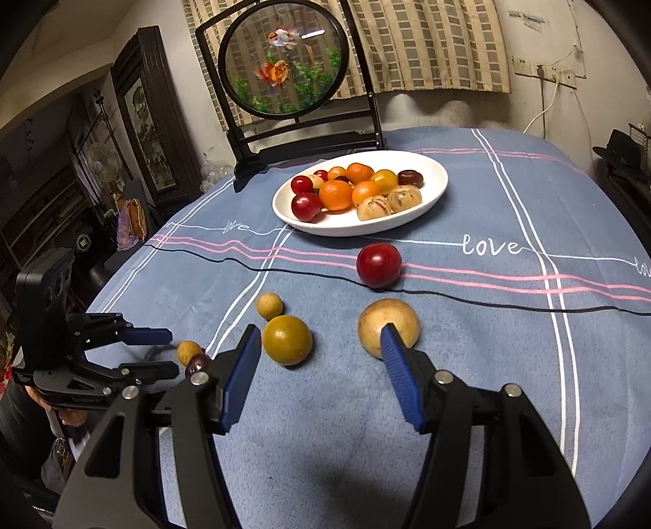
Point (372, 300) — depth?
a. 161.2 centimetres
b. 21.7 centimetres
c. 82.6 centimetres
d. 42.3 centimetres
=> b
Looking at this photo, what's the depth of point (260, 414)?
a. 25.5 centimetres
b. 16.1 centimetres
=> b
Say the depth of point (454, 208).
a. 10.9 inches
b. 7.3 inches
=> a
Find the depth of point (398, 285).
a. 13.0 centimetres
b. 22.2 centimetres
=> b
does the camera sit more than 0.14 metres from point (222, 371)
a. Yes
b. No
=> b
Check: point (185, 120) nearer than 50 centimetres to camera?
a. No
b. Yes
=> a
